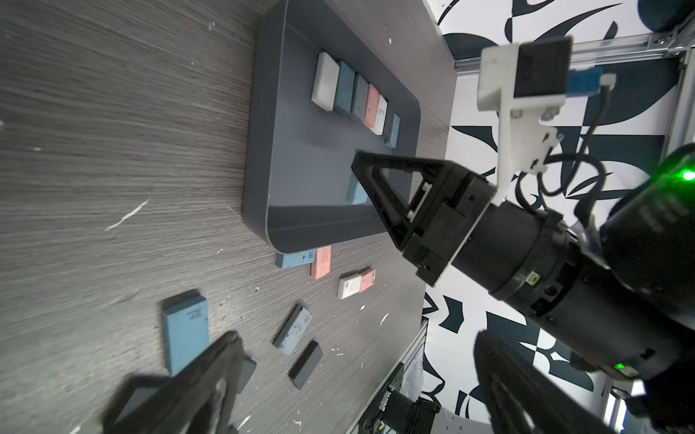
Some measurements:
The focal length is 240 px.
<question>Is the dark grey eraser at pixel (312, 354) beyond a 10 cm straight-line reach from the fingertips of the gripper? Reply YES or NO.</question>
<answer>YES</answer>
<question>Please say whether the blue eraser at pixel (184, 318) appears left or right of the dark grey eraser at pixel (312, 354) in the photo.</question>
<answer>left</answer>
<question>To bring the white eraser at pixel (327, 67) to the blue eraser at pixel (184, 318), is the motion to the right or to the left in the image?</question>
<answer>left</answer>
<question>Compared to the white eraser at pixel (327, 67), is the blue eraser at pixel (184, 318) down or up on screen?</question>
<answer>down</answer>
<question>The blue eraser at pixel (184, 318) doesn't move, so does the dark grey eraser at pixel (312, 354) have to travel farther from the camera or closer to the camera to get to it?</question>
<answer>closer</answer>
